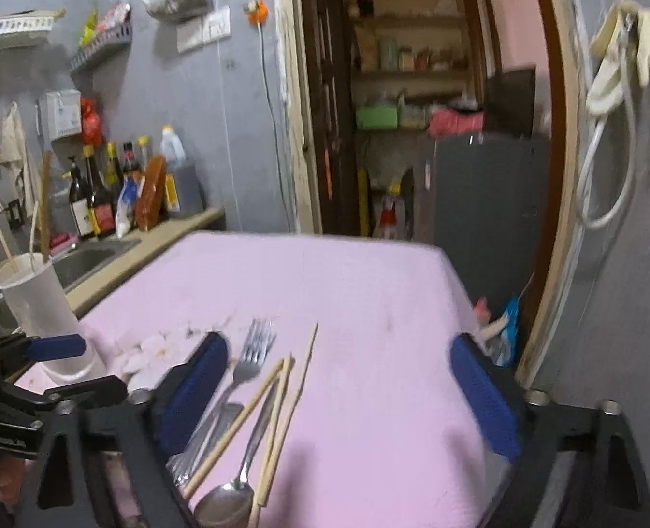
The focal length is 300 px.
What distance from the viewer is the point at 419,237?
4.448 feet

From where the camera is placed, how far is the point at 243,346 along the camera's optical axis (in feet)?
0.906

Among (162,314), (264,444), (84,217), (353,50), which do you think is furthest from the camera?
(353,50)

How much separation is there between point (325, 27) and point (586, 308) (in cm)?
162.1

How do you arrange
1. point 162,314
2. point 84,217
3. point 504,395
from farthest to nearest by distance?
point 84,217 → point 162,314 → point 504,395

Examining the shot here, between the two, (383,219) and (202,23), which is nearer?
(202,23)

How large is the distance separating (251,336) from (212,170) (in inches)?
23.74

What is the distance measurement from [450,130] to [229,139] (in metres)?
1.234

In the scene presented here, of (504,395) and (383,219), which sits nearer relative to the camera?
(504,395)

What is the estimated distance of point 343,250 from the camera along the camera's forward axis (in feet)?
1.443

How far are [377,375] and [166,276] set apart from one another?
0.359 metres

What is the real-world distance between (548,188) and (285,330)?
823 mm

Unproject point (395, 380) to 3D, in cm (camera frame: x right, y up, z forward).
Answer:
(5.5, -9.3, 22.0)

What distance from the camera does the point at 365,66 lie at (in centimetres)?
159.3

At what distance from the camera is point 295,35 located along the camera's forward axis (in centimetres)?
55.5

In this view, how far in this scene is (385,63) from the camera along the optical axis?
1539 mm

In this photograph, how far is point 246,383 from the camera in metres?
0.234

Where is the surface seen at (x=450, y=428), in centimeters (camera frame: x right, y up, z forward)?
(8.5, -11.4, 16.9)

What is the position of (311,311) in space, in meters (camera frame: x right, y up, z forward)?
(-0.014, -0.051, 0.320)

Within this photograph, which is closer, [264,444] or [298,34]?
[264,444]

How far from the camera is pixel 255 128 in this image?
66.6 centimetres

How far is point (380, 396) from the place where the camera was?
0.683 ft

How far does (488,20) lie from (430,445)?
2020mm
